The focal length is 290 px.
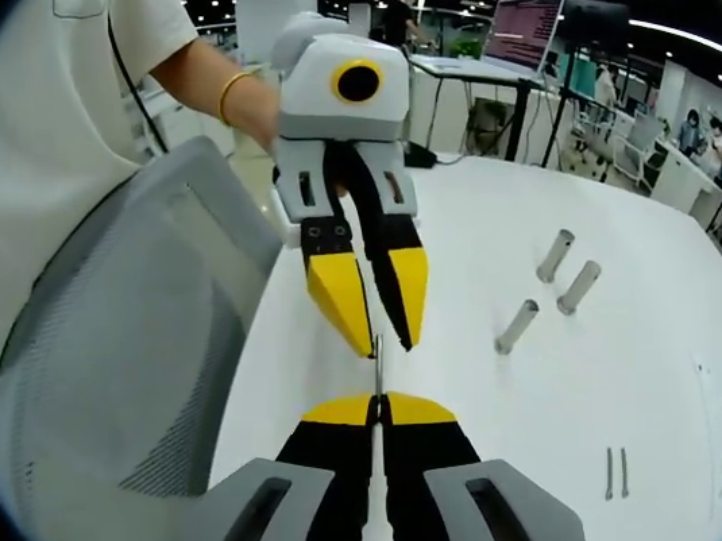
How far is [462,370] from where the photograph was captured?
0.715ft

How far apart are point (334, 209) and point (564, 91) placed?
1.934 meters

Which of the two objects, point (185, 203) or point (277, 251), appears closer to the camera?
point (185, 203)

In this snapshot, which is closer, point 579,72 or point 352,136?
point 352,136

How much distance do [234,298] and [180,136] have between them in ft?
6.645

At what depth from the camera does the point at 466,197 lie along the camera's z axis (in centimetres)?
39.8

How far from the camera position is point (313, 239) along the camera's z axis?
0.128 metres

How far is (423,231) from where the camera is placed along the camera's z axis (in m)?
0.342

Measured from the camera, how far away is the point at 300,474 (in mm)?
52

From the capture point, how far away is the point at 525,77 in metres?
0.433

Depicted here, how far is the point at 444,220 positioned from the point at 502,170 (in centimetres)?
22.6

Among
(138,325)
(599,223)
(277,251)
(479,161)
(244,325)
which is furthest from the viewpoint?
(479,161)

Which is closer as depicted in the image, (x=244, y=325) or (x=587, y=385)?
(x=587, y=385)

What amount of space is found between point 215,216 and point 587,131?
2968 millimetres

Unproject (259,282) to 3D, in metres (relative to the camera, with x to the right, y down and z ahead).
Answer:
(-0.114, 0.014, 0.310)

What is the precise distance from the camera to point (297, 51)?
4.87 inches

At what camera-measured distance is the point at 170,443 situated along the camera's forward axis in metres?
0.178

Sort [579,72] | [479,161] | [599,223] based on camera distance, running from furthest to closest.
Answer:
1. [579,72]
2. [479,161]
3. [599,223]

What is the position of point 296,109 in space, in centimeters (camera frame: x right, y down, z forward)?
(-3.6, -8.7, 13.5)

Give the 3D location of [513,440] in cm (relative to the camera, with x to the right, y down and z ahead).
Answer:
(11.7, 13.3, 17.1)

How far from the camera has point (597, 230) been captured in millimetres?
351

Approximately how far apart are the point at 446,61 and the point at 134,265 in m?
0.776

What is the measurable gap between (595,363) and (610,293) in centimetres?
12.1
